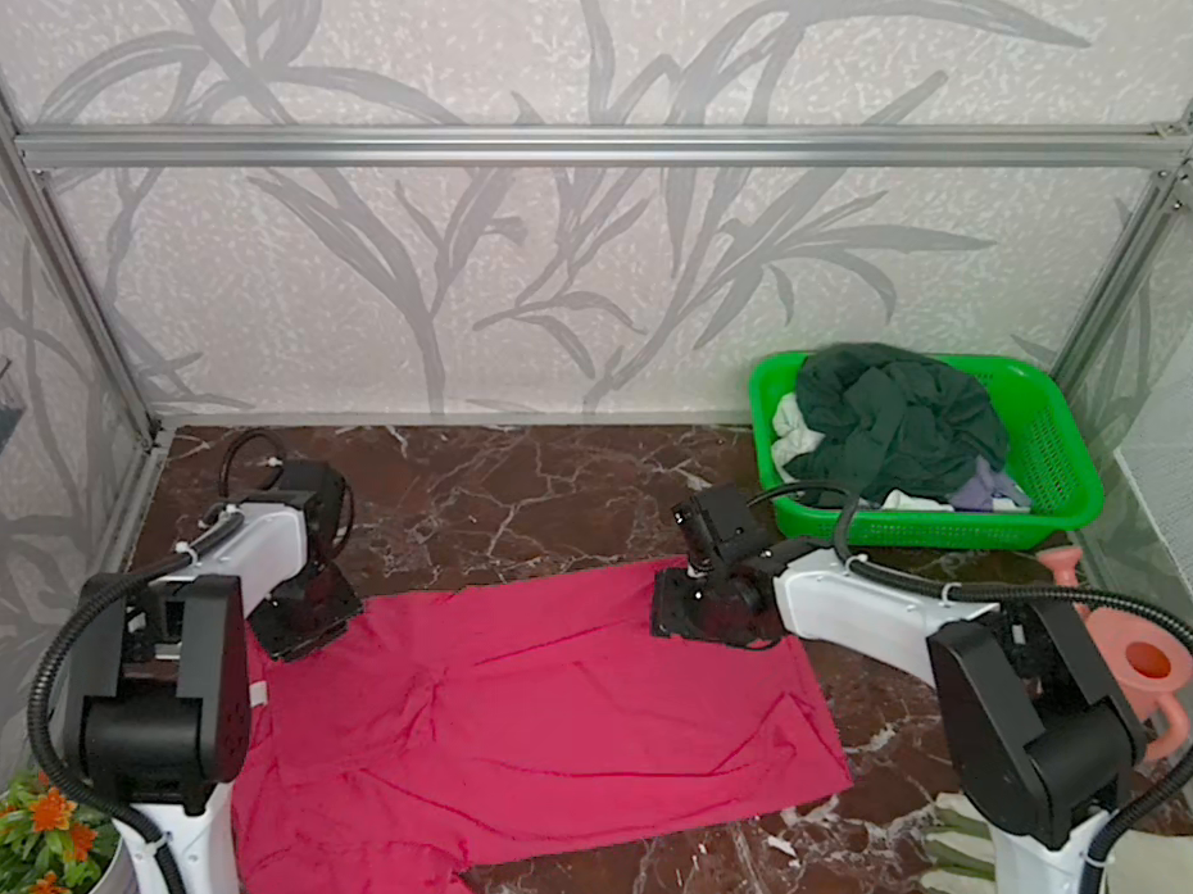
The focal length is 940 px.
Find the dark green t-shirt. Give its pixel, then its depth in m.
(890, 418), 1.065 m
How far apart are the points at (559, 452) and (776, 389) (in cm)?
28.5
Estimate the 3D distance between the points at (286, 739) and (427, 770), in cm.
14.5
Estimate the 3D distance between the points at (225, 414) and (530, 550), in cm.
48.4
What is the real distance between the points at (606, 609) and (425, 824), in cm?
30.5
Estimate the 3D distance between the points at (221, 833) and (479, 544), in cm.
55.2
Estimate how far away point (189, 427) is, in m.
1.257
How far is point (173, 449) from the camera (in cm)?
122.2
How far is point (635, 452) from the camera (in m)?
1.212
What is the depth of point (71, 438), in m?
1.123
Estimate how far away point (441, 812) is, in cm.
90.4
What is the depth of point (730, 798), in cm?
92.8
